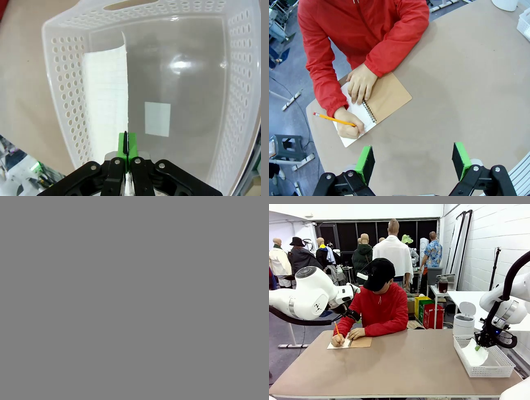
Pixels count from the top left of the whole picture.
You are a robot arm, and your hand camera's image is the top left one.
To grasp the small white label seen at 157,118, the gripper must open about 3.6 cm.
